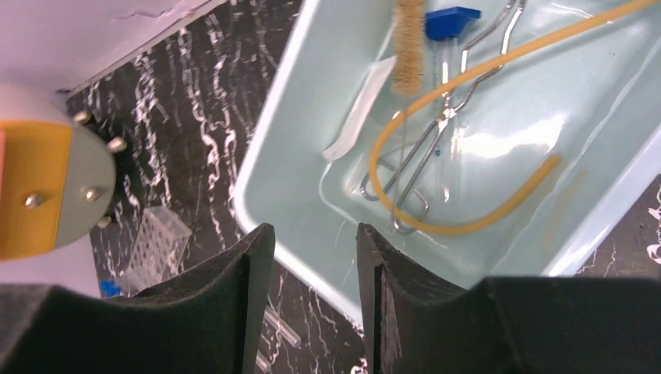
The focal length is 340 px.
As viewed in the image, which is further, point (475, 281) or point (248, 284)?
point (475, 281)

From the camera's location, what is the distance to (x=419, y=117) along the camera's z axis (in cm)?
32.4

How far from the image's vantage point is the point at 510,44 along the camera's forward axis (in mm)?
283

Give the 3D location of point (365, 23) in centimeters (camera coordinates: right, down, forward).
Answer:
(2.8, -13.3, 26.8)

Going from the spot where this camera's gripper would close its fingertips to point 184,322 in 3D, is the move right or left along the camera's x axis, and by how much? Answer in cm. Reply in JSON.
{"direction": "left", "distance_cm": 1.7}

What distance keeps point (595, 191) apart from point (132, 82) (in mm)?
640

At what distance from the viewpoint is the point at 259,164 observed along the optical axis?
0.856 ft

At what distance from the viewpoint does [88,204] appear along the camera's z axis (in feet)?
1.837

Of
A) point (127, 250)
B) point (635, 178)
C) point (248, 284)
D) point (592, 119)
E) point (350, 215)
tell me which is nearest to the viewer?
point (248, 284)

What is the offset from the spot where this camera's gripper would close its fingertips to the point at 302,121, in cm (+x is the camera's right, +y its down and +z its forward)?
(-1.6, -7.3, 12.3)

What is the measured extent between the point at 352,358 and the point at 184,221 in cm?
32.5

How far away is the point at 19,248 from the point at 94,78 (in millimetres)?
322

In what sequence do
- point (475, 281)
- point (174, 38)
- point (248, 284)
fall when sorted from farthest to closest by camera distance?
point (174, 38)
point (475, 281)
point (248, 284)

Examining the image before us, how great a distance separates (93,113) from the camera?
2.079 feet

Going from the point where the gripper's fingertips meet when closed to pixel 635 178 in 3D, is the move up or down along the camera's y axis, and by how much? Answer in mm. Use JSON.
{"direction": "up", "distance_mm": 23}

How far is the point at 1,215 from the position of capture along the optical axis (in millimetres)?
455

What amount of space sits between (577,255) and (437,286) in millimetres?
125

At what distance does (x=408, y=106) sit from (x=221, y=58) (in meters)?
0.301

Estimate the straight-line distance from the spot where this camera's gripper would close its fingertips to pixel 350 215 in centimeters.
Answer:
19.6

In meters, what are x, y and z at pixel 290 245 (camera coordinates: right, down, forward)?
(-0.031, 0.041, 0.256)

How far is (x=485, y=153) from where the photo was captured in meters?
0.304

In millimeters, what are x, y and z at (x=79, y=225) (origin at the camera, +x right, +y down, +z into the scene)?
(-426, 59, 565)

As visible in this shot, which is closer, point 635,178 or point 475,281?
point 635,178

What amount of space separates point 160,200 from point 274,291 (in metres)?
0.260

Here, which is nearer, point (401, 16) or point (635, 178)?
point (635, 178)

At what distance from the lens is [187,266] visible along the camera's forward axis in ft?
1.753

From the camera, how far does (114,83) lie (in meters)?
0.593
